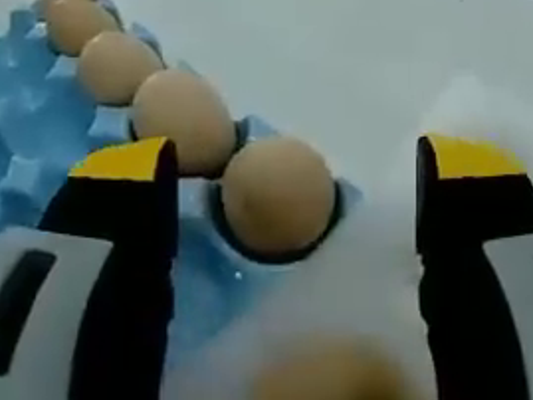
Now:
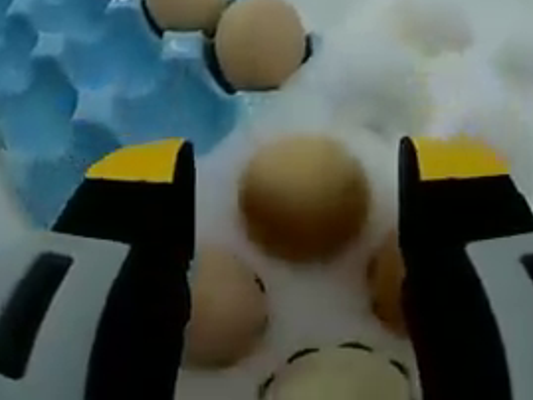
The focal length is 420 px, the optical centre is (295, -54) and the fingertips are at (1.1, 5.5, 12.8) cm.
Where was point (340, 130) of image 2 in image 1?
[373, 318]
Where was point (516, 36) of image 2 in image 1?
out of view
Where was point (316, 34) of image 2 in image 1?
[347, 183]
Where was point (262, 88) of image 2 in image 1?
[281, 256]
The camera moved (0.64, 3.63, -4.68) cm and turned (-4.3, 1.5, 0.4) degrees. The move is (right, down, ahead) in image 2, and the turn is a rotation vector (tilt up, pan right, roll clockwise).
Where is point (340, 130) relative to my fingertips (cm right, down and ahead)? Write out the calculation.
Same point in image 1: (373, 318)
Lens distortion: too large to triangulate
Estimated depth ≈ 14.7 cm
Right of the camera ≈ 1.7 cm
Down from the camera ≈ 6.9 cm
From the fingertips = (right, down, depth) − fingertips = (1.7, 6.9, 14.7) − (1.1, 5.5, 12.8) = (0.6, 1.4, 1.9) cm
If I closed now, would that point be between the fingertips? no
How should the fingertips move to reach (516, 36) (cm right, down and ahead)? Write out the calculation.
Same point in image 1: out of view, so can't triangulate
Estimated depth ≈ 18.1 cm
Right of the camera ≈ 10.8 cm
Down from the camera ≈ 4.4 cm
From the fingertips = (right, down, depth) − fingertips = (10.8, 4.4, 18.1) − (1.1, 5.5, 12.8) = (9.7, -1.1, 5.3) cm
If I closed now, would that point be between the fingertips? no
